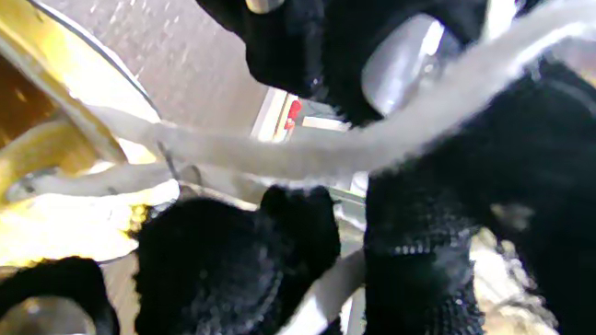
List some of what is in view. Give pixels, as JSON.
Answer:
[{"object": "shoelace", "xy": [403, 129]}]

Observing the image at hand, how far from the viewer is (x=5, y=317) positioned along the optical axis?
63 millimetres

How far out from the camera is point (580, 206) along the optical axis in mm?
60

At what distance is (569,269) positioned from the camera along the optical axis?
0.194 ft

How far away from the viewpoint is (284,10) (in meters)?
0.10

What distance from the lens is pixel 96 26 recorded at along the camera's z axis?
0.753ft
